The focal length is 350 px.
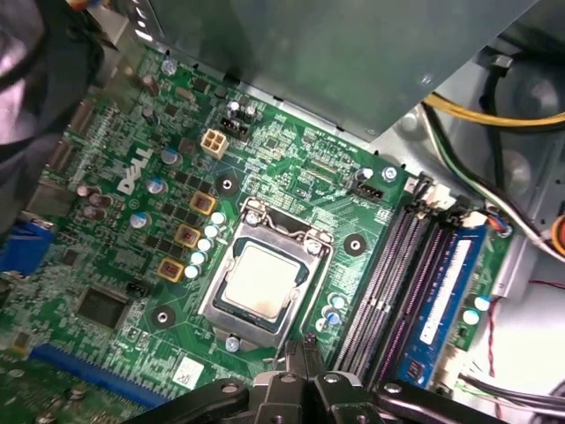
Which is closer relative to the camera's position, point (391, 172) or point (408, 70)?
point (408, 70)

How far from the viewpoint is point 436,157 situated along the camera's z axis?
20.4cm

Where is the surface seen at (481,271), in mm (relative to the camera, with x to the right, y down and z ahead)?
(110, 31, 193)

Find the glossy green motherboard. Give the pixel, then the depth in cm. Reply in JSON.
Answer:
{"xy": [290, 181], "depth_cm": 18.8}

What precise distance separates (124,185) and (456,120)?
0.194 meters

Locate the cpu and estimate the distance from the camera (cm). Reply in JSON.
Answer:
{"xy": [259, 281], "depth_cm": 17.7}

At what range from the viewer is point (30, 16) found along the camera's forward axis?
0.351 feet

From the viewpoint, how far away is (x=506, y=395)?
0.484 feet

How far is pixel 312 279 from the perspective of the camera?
0.596ft

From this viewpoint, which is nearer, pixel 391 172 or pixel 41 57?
pixel 41 57

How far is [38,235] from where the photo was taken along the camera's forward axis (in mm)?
170

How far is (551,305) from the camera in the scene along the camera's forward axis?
0.206 meters

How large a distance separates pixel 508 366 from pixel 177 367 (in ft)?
0.608

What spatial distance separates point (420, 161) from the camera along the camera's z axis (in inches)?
8.02

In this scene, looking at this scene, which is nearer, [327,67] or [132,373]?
[327,67]

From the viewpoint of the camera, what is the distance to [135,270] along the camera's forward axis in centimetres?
17.7

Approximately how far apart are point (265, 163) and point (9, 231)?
0.115 meters

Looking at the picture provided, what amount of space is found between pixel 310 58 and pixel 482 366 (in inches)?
7.21

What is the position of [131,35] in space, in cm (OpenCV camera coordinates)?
(-7.4, -8.8, 16.9)
